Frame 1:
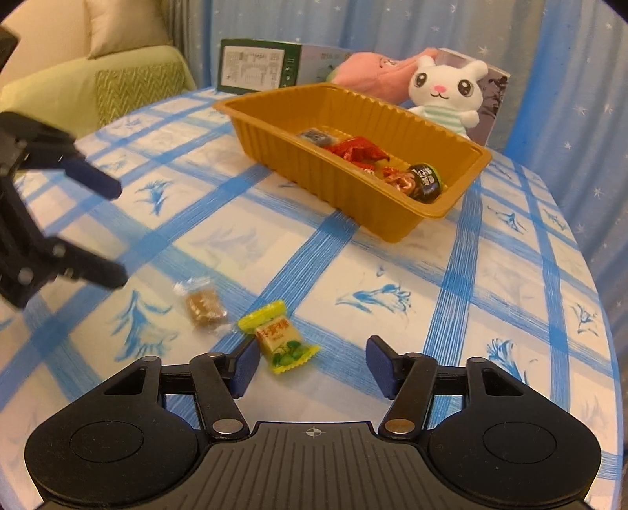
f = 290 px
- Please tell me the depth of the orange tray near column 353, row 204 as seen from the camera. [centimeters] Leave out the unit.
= 25.1
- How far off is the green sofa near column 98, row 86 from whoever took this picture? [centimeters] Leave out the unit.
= 78.6
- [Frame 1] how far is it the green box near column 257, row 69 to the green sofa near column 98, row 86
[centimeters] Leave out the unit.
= 91.6
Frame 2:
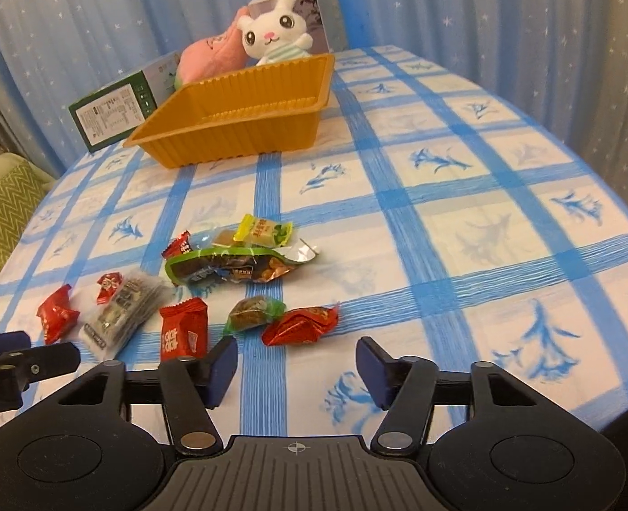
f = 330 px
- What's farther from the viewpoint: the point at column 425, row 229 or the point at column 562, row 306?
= point at column 425, row 229
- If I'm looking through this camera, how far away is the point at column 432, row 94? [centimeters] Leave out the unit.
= 44.1
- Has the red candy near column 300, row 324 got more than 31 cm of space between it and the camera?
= No
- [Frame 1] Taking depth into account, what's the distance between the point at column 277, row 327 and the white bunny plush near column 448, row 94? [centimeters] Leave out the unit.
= 41.5
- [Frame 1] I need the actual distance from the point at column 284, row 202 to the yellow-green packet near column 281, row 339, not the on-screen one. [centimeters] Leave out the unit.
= 15.3
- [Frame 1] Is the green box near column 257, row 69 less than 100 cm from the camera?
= Yes
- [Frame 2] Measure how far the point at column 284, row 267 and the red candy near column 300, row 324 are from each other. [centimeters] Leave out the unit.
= 5.5
